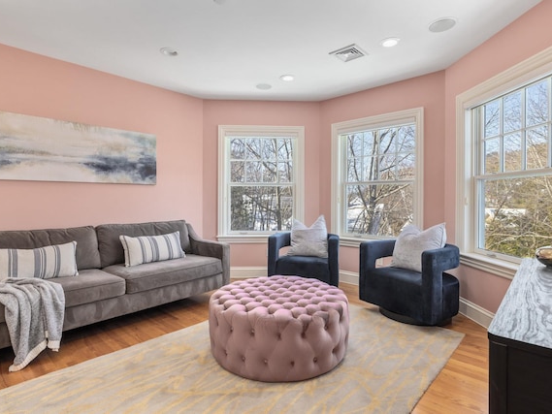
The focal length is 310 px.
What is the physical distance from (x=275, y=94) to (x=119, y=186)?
2303 mm

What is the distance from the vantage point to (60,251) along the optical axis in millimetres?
2793

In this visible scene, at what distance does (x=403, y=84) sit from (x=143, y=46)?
2.90 meters

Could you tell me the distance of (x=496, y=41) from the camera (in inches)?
106

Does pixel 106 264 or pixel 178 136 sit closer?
pixel 106 264

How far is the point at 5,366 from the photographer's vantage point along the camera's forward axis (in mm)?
2179

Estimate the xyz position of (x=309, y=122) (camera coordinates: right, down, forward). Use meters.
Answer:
(0.50, -1.23, 4.57)

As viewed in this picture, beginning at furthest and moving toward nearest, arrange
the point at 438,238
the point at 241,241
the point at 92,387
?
the point at 241,241, the point at 438,238, the point at 92,387

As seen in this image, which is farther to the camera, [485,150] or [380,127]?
[380,127]

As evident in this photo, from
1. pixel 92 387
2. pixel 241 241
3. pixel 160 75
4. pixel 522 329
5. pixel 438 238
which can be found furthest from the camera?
pixel 241 241

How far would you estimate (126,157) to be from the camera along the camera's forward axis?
12.2ft

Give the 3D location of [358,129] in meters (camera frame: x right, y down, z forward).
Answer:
(1.11, -1.04, 4.18)

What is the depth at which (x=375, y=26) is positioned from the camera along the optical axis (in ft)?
8.46

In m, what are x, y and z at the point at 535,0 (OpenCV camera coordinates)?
(1.86, -1.48, 2.22)

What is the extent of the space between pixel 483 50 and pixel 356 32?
4.02ft

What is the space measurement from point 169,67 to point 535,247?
3.82m

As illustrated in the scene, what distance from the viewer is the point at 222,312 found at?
202cm

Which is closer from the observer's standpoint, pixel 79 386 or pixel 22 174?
pixel 79 386

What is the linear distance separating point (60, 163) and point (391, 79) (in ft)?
12.4

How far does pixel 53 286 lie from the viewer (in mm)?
2356

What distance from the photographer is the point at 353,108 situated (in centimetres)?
422

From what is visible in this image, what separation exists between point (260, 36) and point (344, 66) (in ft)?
3.53

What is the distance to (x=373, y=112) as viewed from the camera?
158 inches
